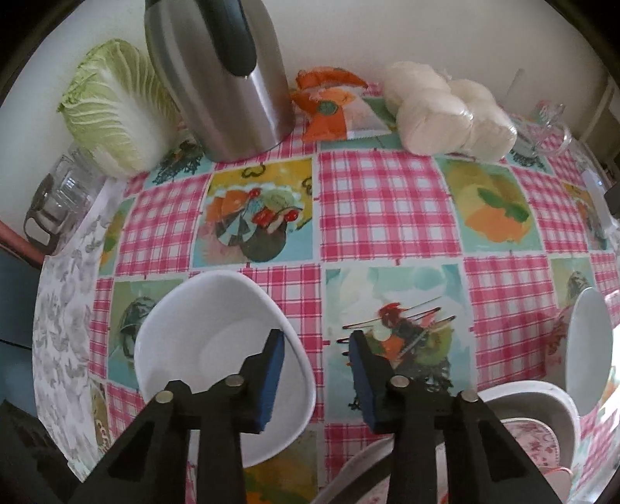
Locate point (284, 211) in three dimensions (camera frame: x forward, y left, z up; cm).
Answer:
(20.8, 2.7, 5.5)

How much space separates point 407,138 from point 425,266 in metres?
0.125

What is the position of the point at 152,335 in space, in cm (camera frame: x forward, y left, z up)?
(12.6, 10.6, -4.1)

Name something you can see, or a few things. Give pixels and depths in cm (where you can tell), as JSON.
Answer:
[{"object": "napa cabbage", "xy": [112, 116]}, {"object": "orange packet", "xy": [329, 101], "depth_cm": 19.6}, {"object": "steel thermos jug", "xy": [220, 74]}, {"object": "glass mug", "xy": [546, 124]}]

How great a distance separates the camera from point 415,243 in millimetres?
184

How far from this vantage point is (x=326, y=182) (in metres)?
0.212

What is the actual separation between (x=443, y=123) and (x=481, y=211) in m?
0.092

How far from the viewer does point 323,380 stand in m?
0.160

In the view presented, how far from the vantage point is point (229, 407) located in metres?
0.066

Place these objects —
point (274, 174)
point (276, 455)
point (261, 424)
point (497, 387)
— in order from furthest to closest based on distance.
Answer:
1. point (274, 174)
2. point (276, 455)
3. point (497, 387)
4. point (261, 424)

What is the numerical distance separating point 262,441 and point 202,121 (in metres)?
0.275

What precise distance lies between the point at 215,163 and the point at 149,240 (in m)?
0.118

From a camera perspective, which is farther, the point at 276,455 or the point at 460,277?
the point at 460,277

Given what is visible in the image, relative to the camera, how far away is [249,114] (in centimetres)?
19.1

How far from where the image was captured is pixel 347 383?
0.157 metres

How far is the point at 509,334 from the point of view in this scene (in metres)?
0.149

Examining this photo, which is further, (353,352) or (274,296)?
(274,296)

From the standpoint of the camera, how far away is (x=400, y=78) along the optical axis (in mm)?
177
